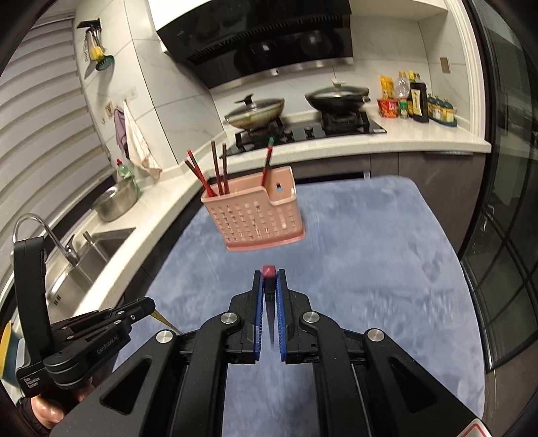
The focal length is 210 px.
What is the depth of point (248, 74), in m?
0.983
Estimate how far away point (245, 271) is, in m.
0.426
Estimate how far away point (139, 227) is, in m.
0.609
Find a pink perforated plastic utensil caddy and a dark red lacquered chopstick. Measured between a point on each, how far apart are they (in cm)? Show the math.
Pink perforated plastic utensil caddy: pixel (253, 217), depth ~ 41.8 cm
Dark red lacquered chopstick: pixel (225, 170), depth ~ 42.8 cm
Difference across the image ~ 11.9 cm
Depth difference = 42.8 - 41.8 = 1.0 cm
Straight-line distance = sqrt(difference across the image**2 + depth difference**2) = sqrt(11.9**2 + 1.0**2) = 11.9 cm
